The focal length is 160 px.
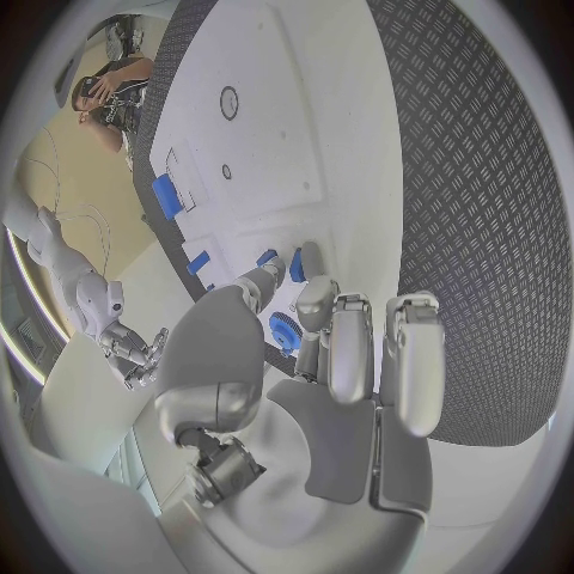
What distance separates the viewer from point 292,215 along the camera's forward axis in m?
0.124

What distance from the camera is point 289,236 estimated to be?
13.6 cm

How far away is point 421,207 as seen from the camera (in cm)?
7.8

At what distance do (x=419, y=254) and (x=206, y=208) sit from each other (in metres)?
0.237

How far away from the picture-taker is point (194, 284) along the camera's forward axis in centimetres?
44.9

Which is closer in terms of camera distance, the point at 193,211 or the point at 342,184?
the point at 342,184

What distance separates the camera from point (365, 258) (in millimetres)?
110

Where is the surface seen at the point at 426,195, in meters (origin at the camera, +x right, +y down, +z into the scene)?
(0.080, -0.044, 0.070)

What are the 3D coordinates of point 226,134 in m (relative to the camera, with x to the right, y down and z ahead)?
(-0.054, -0.107, 0.111)

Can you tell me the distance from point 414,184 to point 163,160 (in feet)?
1.102

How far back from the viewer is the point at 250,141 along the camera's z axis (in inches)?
4.12

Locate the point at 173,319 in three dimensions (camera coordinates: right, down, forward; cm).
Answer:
(-82.2, 17.7, 98.8)

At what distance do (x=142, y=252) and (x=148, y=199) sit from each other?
1384mm

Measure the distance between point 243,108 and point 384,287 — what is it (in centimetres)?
15.3

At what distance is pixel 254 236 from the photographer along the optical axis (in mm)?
163

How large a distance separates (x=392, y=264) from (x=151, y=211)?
2.091 ft

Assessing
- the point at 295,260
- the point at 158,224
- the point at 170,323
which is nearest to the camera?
the point at 295,260

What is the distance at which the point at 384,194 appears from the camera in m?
0.081

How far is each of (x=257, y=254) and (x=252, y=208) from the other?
1.74 inches

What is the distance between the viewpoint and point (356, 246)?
0.109 meters

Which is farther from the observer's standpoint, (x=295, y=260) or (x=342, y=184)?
(x=295, y=260)

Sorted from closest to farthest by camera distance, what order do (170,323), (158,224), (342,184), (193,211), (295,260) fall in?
(342,184), (295,260), (193,211), (158,224), (170,323)

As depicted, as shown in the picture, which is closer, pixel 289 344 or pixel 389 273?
pixel 389 273
